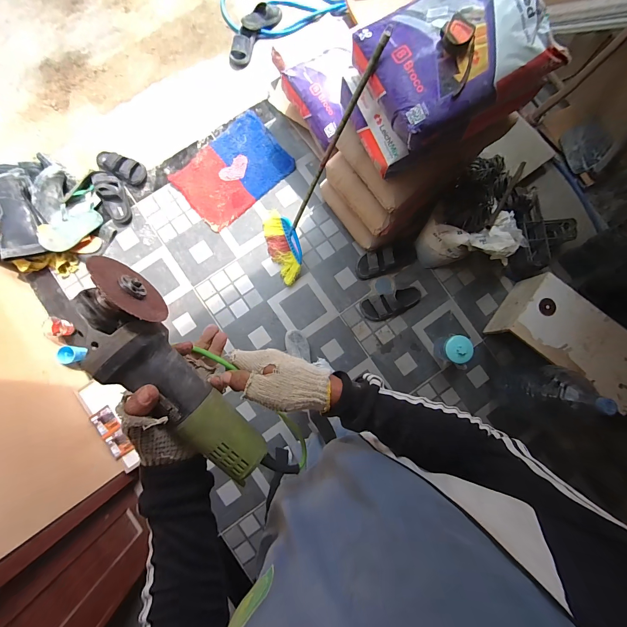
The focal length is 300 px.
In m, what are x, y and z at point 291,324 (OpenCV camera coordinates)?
(-0.110, 0.054, 1.481)

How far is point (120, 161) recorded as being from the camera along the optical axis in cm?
155.5

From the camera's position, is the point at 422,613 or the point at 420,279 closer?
the point at 422,613

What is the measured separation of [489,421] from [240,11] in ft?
8.907

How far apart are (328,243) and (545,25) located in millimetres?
1004

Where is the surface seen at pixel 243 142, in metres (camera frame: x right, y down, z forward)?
(-0.371, -0.910, 1.616)

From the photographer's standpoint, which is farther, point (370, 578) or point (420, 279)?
point (420, 279)

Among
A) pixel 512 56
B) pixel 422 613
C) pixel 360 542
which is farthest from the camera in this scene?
pixel 512 56

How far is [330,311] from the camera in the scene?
1517 mm

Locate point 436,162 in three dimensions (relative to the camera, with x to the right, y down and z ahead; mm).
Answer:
(429, -527, 1058)

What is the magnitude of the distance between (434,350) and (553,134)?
1.270 m

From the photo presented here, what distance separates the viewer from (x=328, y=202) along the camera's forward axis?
1488 millimetres

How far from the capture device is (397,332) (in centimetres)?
151.6

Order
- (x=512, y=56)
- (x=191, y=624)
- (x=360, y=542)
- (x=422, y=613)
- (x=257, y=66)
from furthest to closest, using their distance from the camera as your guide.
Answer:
1. (x=257, y=66)
2. (x=512, y=56)
3. (x=191, y=624)
4. (x=360, y=542)
5. (x=422, y=613)

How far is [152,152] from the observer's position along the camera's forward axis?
5.848 feet

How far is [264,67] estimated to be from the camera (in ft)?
5.517

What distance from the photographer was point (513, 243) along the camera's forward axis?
126.6cm

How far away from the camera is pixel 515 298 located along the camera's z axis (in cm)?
142.6

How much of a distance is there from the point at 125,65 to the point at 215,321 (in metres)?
1.686

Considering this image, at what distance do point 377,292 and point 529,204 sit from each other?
76.6 cm

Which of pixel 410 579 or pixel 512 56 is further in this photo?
pixel 512 56

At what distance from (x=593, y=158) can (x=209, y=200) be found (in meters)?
1.908

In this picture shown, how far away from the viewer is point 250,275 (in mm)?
1524
